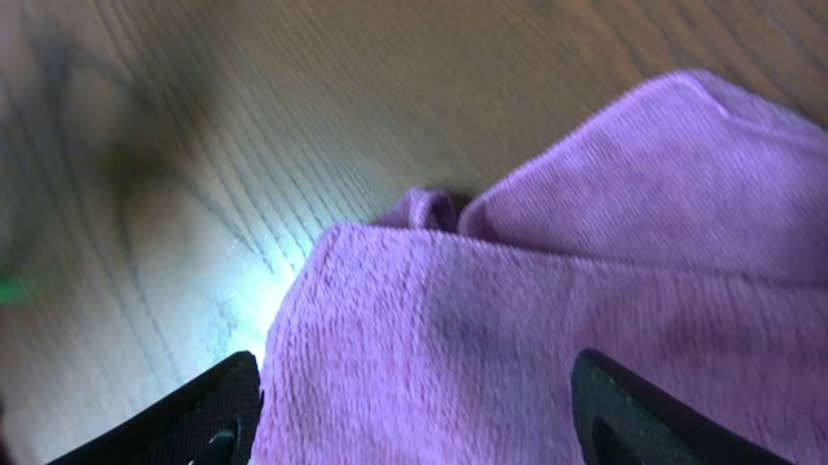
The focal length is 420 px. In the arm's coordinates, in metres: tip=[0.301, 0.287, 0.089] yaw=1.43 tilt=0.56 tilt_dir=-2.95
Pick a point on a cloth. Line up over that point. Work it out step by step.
Cloth: pixel (639, 251)
Where the gripper would land: (443, 341)
Error right in the picture ~ 0.078 m
Error up in the picture ~ 0.034 m
Picture right, in the arm's axes = (cos(yaw), sin(yaw)) = (cos(1.43), sin(1.43)) = (0.140, 0.990)
Picture up, in the arm's axes = (-sin(yaw), cos(yaw)) = (-0.990, 0.140)
Move = error right * picture right + error up * picture up = 0.078 * (0.140, 0.990) + 0.034 * (-0.990, 0.140) = (-0.023, 0.082) m
Goal = tip + move = (0.301, 0.287) + (-0.023, 0.082) = (0.278, 0.369) m
Distance to move = sqrt((-0.023)**2 + 0.082**2) = 0.085 m
Lined up already (within 0.02 m)? 0.085 >= 0.02, so no
